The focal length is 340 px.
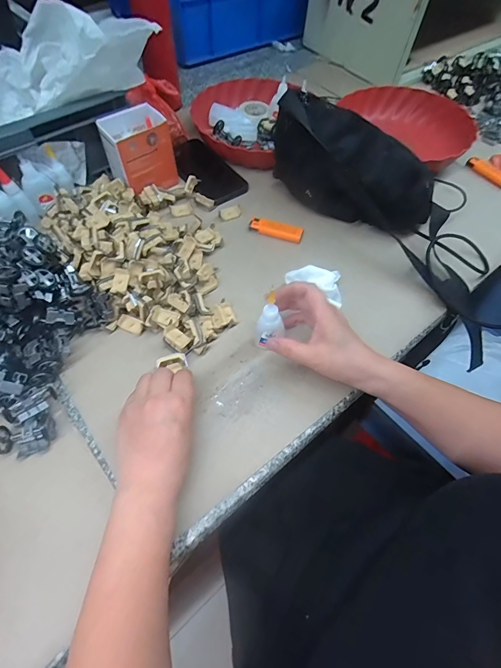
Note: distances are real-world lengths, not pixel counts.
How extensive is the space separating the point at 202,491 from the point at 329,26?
1.074 meters

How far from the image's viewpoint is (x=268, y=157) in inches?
22.39

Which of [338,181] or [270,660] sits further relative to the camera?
[338,181]

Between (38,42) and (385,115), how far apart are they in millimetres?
605

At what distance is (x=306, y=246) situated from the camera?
51.3cm

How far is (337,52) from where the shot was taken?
0.862 meters

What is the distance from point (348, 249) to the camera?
19.95 inches

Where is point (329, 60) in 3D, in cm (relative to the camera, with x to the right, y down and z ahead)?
(20.1, -69.0, 85.8)

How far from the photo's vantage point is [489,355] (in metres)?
0.707

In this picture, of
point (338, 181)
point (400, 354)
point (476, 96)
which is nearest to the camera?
point (400, 354)

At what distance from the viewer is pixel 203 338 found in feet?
1.308

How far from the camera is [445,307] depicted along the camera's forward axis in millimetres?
449

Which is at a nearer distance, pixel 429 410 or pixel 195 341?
pixel 429 410

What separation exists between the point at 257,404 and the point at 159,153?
1.329 ft

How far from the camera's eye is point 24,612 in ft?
0.899

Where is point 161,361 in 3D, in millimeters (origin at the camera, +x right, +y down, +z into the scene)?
(-100, 30, 380)

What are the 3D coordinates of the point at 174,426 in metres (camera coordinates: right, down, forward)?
(-0.066, 0.080, 0.293)

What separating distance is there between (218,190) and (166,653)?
0.717 meters

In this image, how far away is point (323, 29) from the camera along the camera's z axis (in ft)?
2.812

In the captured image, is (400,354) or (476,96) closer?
(400,354)

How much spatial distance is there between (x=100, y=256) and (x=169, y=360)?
0.155m

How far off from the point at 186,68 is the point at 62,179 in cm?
53.6

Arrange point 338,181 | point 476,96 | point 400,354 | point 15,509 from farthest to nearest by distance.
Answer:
point 476,96 > point 338,181 > point 400,354 > point 15,509
